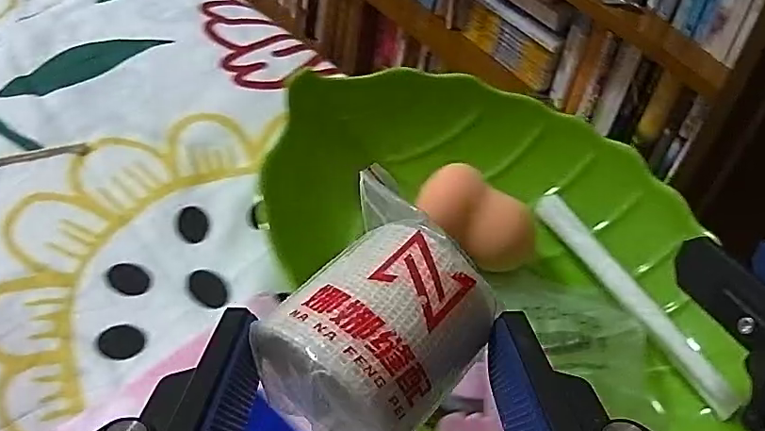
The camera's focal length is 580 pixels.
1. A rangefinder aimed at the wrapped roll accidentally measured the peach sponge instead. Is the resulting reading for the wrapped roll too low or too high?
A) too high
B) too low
A
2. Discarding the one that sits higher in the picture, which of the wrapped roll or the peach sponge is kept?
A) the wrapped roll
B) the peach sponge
A
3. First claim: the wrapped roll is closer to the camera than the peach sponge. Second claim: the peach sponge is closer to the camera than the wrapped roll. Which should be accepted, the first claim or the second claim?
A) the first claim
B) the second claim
A
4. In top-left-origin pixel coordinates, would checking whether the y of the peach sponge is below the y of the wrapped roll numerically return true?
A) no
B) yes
B
